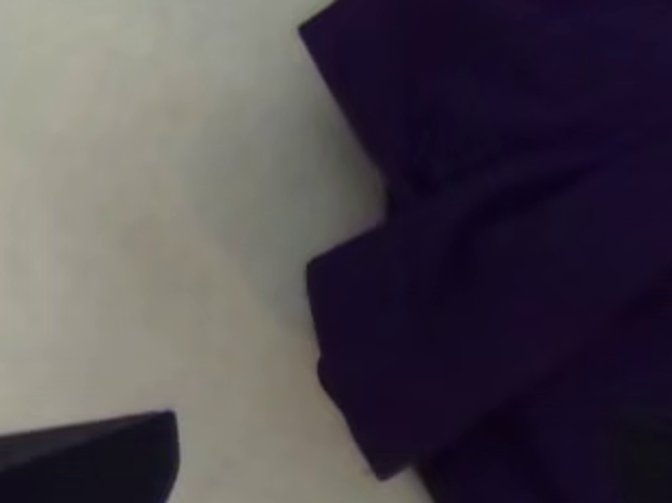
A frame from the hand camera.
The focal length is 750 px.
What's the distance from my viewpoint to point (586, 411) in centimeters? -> 16.8 cm
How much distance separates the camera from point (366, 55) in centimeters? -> 15.4 cm
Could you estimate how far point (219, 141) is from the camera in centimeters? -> 19.4 cm
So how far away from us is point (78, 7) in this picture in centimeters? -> 19.6 cm
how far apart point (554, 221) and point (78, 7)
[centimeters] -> 14.2 cm
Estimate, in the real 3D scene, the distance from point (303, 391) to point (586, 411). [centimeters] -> 7.0 cm
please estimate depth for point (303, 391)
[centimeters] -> 18.6 cm
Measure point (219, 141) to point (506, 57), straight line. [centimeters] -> 7.7 cm
